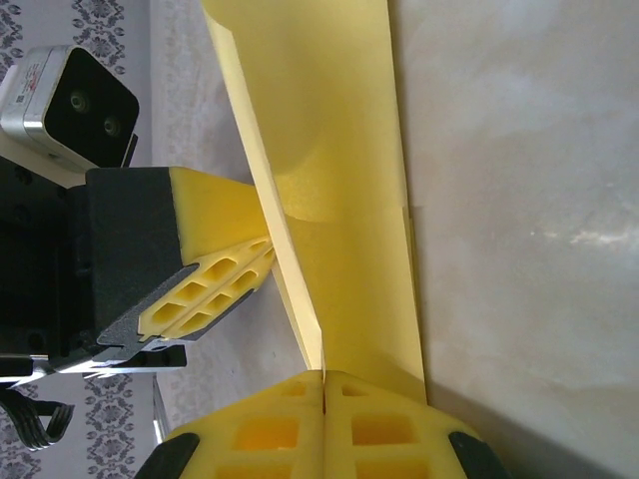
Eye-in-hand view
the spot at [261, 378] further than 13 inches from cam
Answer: No
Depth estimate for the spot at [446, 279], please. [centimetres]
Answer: About 7.6 centimetres
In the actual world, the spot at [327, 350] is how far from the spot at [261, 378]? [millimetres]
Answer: About 93 millimetres
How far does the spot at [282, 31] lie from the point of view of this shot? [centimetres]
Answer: About 8.6 centimetres
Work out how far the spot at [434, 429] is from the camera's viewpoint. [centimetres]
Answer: About 6.4 centimetres
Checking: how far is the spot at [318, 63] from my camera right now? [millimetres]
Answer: About 87 millimetres
